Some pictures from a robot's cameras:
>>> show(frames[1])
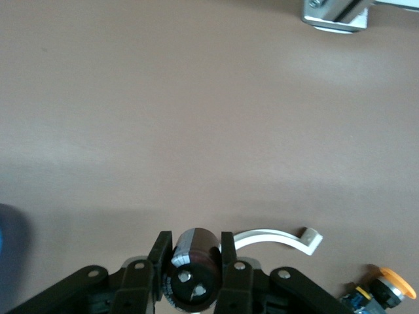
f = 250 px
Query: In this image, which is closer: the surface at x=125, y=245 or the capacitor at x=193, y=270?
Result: capacitor at x=193, y=270
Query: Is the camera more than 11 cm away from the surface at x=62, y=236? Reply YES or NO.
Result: YES
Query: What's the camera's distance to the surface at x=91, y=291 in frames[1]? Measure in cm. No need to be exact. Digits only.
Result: 10
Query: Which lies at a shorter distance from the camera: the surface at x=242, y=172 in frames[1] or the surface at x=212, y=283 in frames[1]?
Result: surface at x=212, y=283 in frames[1]
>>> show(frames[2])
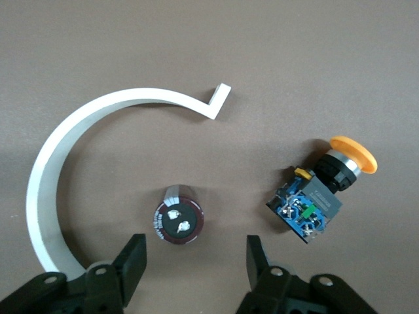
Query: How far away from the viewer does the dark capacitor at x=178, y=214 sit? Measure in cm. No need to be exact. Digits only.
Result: 15
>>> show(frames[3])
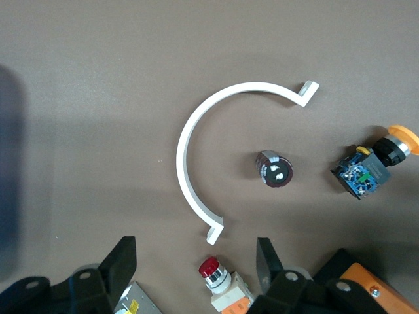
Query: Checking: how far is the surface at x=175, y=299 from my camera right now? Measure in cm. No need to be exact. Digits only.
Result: 31
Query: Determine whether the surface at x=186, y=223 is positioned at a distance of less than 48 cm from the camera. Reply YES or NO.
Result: YES
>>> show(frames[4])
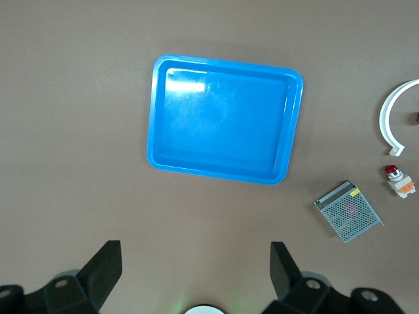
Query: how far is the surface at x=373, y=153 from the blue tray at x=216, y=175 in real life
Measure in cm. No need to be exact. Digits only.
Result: 38
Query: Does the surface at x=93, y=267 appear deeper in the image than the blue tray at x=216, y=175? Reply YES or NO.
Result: NO
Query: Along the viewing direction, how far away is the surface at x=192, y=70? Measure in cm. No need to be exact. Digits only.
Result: 58
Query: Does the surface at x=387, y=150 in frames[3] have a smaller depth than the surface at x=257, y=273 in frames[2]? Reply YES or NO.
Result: NO
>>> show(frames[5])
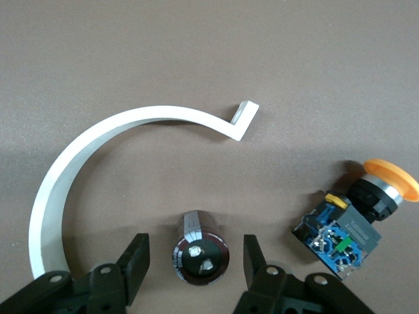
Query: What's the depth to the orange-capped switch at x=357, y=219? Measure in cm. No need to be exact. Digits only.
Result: 16
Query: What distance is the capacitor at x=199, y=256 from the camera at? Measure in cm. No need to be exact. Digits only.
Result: 13
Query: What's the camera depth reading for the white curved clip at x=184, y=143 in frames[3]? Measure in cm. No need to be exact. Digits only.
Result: 25
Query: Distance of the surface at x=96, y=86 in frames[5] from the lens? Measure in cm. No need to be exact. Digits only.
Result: 17
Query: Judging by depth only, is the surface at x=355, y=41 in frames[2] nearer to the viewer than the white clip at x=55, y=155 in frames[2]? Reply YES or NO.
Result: NO
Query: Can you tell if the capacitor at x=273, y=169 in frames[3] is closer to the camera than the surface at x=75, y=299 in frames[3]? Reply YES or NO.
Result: NO
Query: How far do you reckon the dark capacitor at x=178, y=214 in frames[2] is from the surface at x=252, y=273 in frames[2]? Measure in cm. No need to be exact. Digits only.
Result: 5
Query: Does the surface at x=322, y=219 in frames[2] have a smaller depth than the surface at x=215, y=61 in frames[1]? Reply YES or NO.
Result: YES
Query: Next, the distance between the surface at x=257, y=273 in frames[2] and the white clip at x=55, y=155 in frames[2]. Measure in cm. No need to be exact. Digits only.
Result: 14
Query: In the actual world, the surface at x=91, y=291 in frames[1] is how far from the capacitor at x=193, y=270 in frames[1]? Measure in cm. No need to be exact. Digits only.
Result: 5
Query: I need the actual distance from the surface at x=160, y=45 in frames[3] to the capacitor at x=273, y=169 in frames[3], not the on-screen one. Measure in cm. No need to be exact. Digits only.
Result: 17
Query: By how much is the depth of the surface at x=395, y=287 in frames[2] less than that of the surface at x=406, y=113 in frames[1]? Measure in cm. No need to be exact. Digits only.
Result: 10
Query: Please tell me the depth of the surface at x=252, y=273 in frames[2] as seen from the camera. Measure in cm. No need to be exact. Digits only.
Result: 13
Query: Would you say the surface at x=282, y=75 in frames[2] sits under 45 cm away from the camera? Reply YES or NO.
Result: YES
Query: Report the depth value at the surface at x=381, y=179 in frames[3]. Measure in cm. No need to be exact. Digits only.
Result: 25
